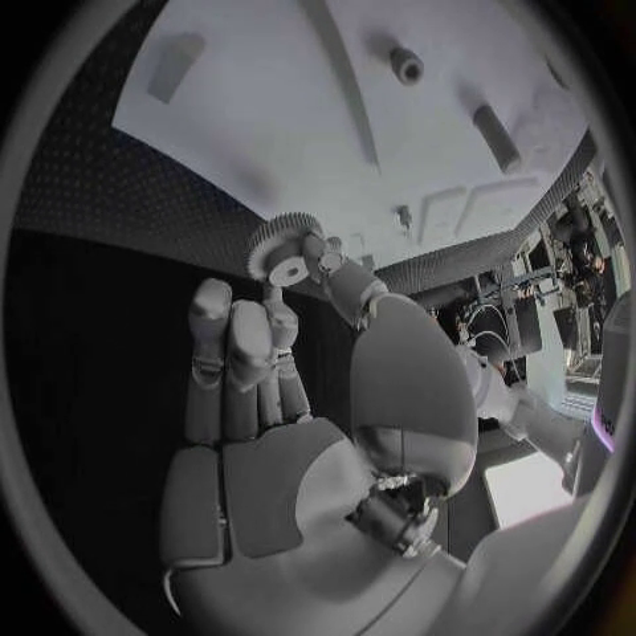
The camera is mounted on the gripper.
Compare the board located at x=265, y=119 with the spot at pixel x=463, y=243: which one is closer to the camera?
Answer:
The board located at x=265, y=119.
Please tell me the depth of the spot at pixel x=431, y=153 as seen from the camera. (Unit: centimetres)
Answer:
10.1 cm.
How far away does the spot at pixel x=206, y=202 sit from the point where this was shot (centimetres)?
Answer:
12.7 cm.
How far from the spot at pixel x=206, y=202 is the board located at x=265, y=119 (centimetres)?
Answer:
8.2 cm.
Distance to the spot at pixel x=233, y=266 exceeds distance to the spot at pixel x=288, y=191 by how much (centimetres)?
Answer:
10.5 cm.
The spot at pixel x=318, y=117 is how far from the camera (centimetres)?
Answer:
8.3 cm.
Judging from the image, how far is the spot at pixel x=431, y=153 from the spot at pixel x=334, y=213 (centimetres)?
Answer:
10.6 cm.
